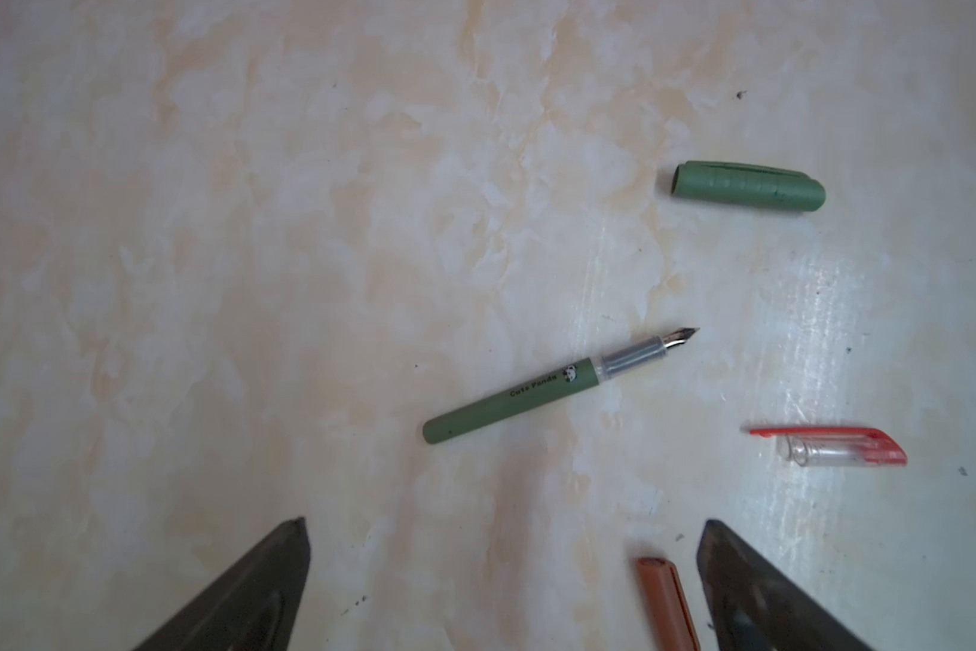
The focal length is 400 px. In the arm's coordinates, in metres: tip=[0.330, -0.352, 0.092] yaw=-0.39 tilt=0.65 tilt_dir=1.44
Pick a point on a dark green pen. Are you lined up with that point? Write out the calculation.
Dark green pen: pixel (519, 403)
Where the gripper would land if lowered straight down: (533, 464)
Error right in the picture ≈ -0.006 m
Error up in the picture ≈ 0.025 m
Picture right, in the arm's axes = (cos(yaw), sin(yaw)) = (cos(-0.39), sin(-0.39)) = (0.925, -0.380)
Picture up, in the arm's axes = (-sin(yaw), cos(yaw)) = (0.380, 0.925)
Move = error right · picture right + error up · picture up = -0.006 · (0.925, -0.380) + 0.025 · (0.380, 0.925) = (0.004, 0.025) m
Target = tip + move = (0.330, -0.352) + (0.004, 0.025) = (0.334, -0.327) m
Length of the move = √(0.004² + 0.025²) = 0.025 m
Lined up (within 0.02 m)? 0.025 ≥ 0.02, so no
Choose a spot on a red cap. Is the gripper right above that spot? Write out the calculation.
Red cap: pixel (836, 449)
Where the gripper would land if lowered straight down: (533, 464)
Error right in the picture ≈ 0.118 m
Error up in the picture ≈ 0.008 m
Picture right, in the arm's axes = (cos(yaw), sin(yaw)) = (cos(-0.39), sin(-0.39)) = (0.925, -0.380)
Picture up, in the arm's axes = (-sin(yaw), cos(yaw)) = (0.380, 0.925)
Move = error right · picture right + error up · picture up = 0.118 · (0.925, -0.380) + 0.008 · (0.380, 0.925) = (0.112, -0.037) m
Target = tip + move = (0.330, -0.352) + (0.112, -0.037) = (0.442, -0.389) m
Length of the move = √(0.112² + (-0.037)²) = 0.118 m
Lined up (within 0.02 m)? 0.118 ≥ 0.02, so no
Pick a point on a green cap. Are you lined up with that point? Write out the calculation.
Green cap: pixel (749, 186)
Where the gripper would land if lowered straight down: (533, 464)
Error right in the picture ≈ 0.094 m
Error up in the picture ≈ 0.110 m
Picture right, in the arm's axes = (cos(yaw), sin(yaw)) = (cos(-0.39), sin(-0.39)) = (0.925, -0.380)
Picture up, in the arm's axes = (-sin(yaw), cos(yaw)) = (0.380, 0.925)
Move = error right · picture right + error up · picture up = 0.094 · (0.925, -0.380) + 0.110 · (0.380, 0.925) = (0.129, 0.066) m
Target = tip + move = (0.330, -0.352) + (0.129, 0.066) = (0.459, -0.286) m
Length of the move = √(0.129² + 0.066²) = 0.145 m
Lined up (within 0.02 m)? 0.145 ≥ 0.02, so no
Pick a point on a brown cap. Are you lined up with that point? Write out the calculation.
Brown cap: pixel (669, 611)
Where the gripper would land if lowered straight down: (533, 464)
Error right in the picture ≈ 0.052 m
Error up in the picture ≈ -0.047 m
Picture right, in the arm's axes = (cos(yaw), sin(yaw)) = (cos(-0.39), sin(-0.39)) = (0.925, -0.380)
Picture up, in the arm's axes = (-sin(yaw), cos(yaw)) = (0.380, 0.925)
Move = error right · picture right + error up · picture up = 0.052 · (0.925, -0.380) + (-0.047) · (0.380, 0.925) = (0.030, -0.063) m
Target = tip + move = (0.330, -0.352) + (0.030, -0.063) = (0.360, -0.415) m
Length of the move = √(0.030² + (-0.063)²) = 0.070 m
Lined up (within 0.02 m)? 0.070 ≥ 0.02, so no
